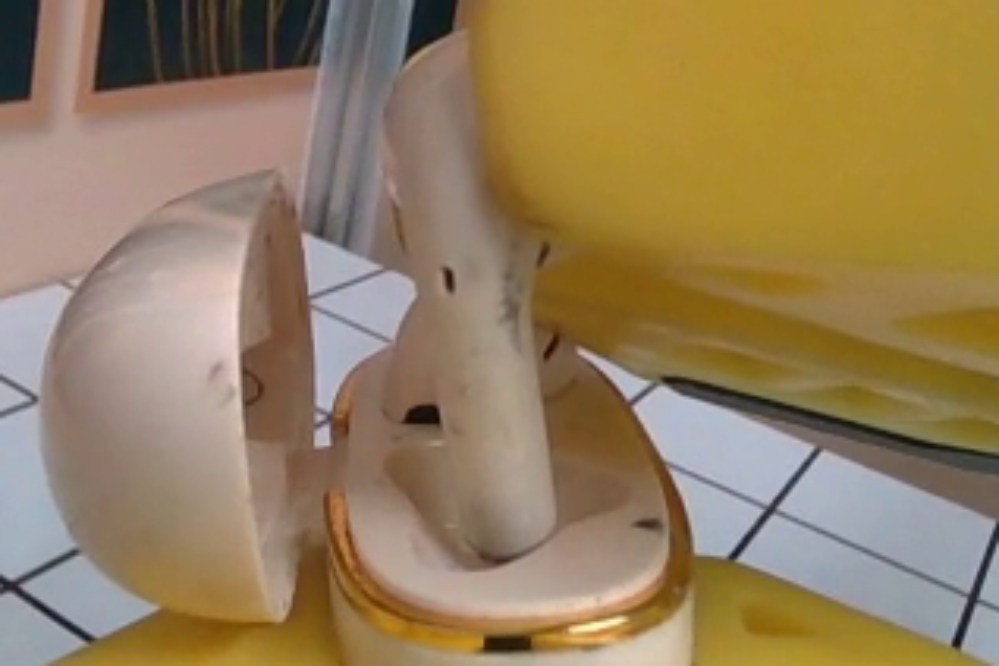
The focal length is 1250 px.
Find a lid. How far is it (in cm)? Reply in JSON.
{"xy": [180, 365], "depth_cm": 6.8}
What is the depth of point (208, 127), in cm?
79.0
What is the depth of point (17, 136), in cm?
65.6
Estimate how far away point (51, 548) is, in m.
0.481
